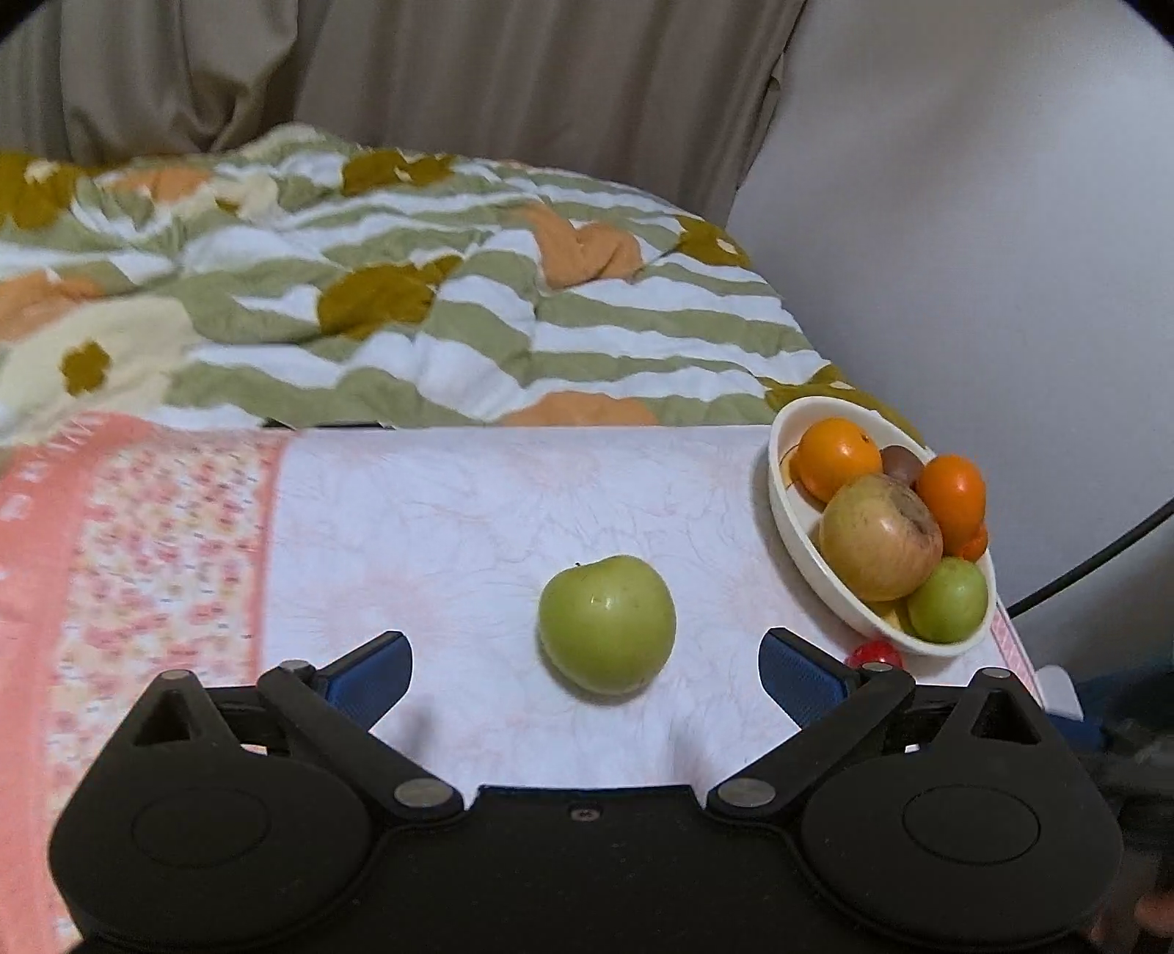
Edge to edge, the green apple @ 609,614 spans 53 millimetres.
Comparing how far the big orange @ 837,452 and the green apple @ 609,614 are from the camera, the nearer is the green apple.
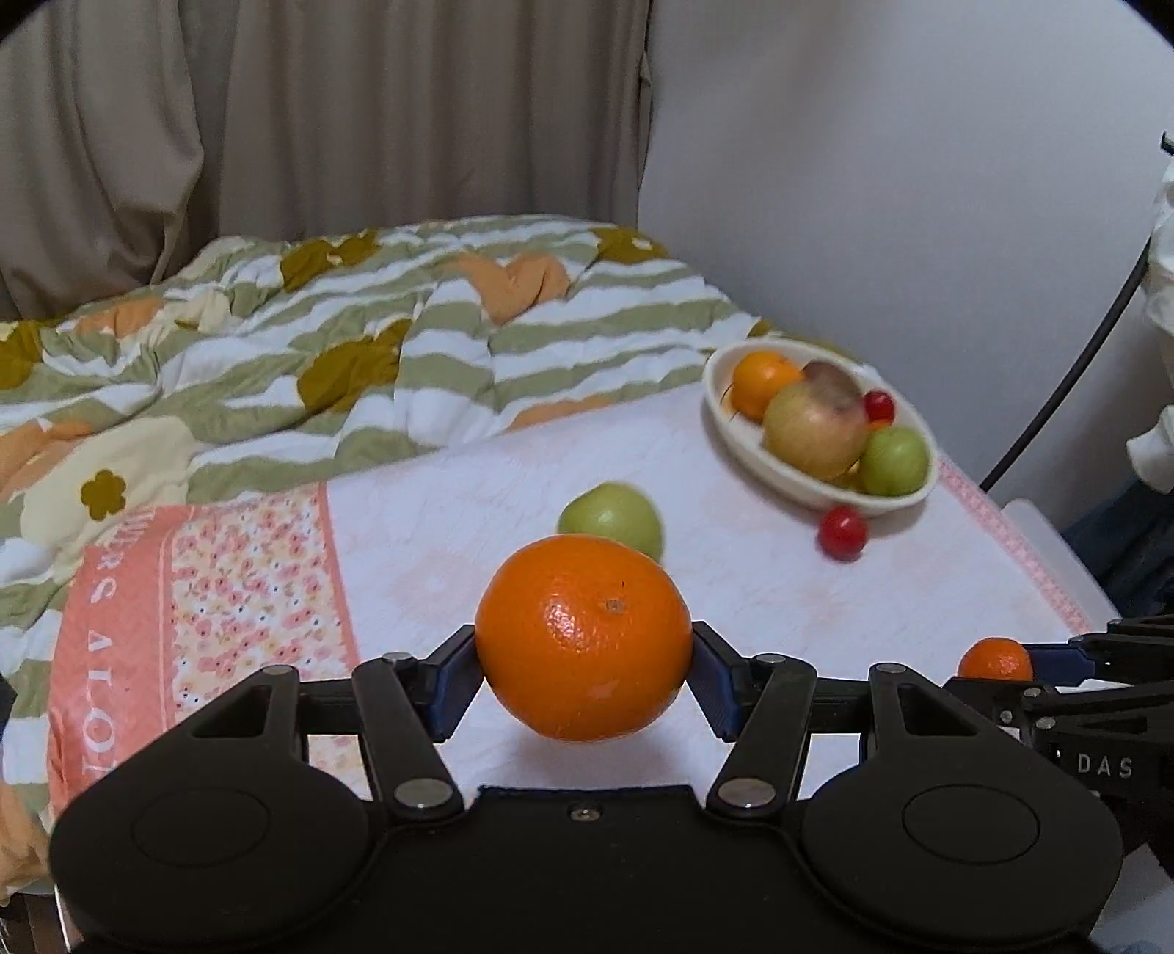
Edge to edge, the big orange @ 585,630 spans 53 millimetres.
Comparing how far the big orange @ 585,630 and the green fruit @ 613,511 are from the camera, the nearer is the big orange.
